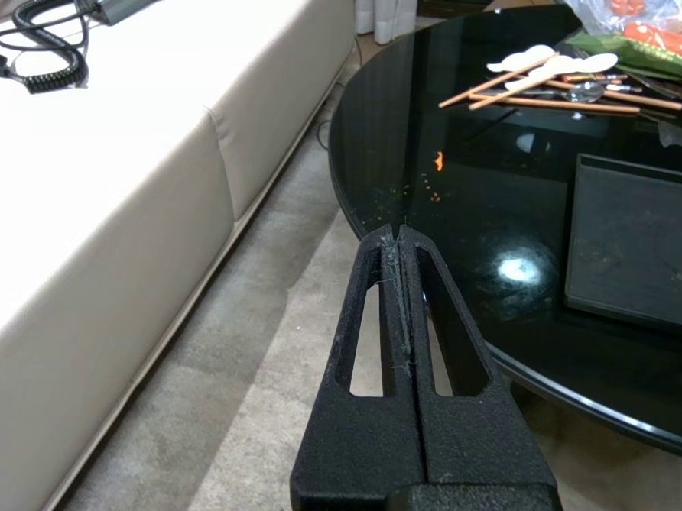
(1) Compute the depth difference, pixel 586,119 minus the glossy table @ 520,270. Report lengths in millimetres. Answer in a sentence.
Solution: That's about 209 millimeters.
(2) Please estimate how far the glossy table @ 520,270 lies from pixel 108,431. Report lengths in millimetres. Tell me briefly.
Solution: Roughly 762 millimeters.
(3) Between pixel 401,212 and pixel 108,431, which is nearer the lens? Answer in a sentence.
Solution: It looks like pixel 401,212 is nearer.
(4) ok so pixel 401,57 and pixel 256,112, which one is further away from the camera in this shot
Tell me briefly.
Solution: Looks like pixel 256,112.
